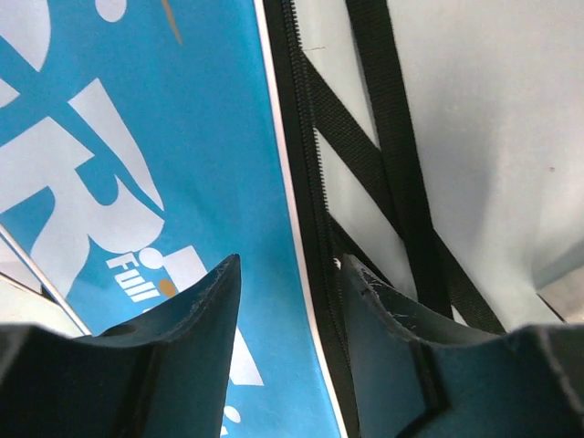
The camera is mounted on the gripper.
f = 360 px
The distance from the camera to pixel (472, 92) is 182 mm.
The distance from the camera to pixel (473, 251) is 213 mm.
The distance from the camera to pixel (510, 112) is 185 mm.
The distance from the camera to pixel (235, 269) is 134 mm.
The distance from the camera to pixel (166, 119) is 160 mm.
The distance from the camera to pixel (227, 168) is 168 mm.
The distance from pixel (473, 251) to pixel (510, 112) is 80 mm.
